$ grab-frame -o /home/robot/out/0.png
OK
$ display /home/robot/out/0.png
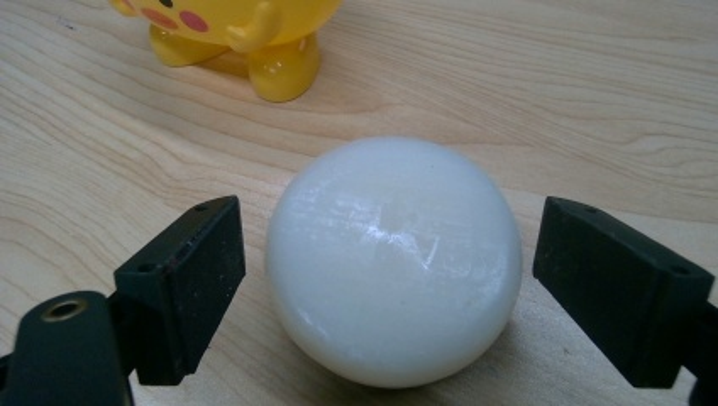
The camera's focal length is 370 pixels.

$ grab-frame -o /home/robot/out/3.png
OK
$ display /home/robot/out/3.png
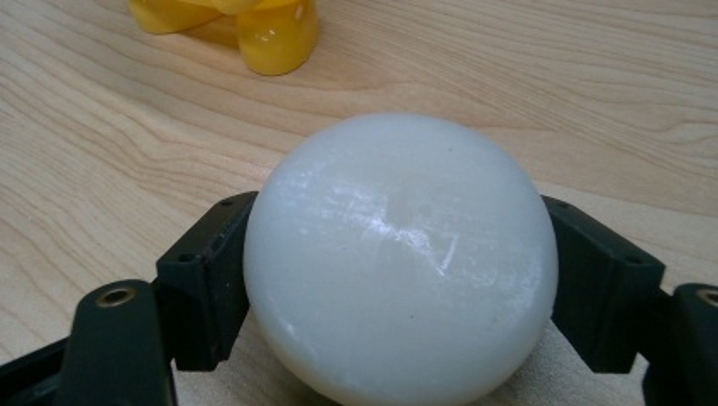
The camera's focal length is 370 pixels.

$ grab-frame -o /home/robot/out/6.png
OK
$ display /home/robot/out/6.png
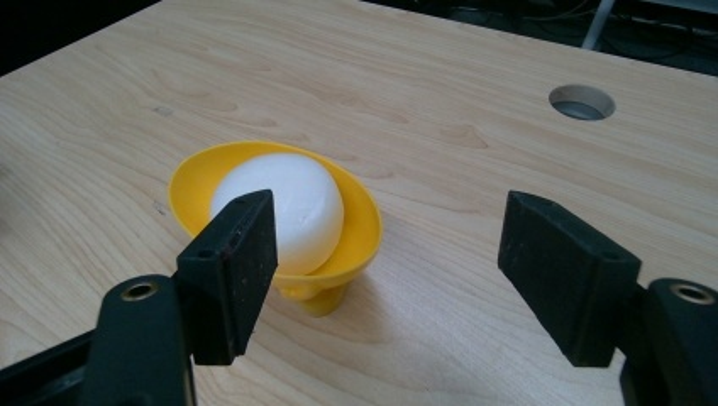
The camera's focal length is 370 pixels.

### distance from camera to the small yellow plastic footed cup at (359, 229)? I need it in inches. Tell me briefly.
Somewhere near 7.4 inches.

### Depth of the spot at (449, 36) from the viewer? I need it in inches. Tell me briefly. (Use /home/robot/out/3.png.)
Depth: 6.1 inches.

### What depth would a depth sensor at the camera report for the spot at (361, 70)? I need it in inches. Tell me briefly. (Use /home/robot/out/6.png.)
Maybe 14.3 inches.

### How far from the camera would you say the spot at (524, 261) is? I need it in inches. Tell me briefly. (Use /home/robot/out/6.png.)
3.7 inches or so.

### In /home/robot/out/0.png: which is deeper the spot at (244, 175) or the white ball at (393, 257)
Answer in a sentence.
It's the spot at (244, 175).

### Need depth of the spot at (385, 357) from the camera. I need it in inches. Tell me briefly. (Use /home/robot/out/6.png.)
Somewhere near 7.4 inches.

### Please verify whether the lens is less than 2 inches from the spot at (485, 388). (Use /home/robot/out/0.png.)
no

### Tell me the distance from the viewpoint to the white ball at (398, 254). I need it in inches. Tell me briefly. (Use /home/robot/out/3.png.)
2.6 inches.

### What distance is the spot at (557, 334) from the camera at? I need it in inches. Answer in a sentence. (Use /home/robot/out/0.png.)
The camera is 4.3 inches from the spot at (557, 334).

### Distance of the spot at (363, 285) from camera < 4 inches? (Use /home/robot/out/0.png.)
yes

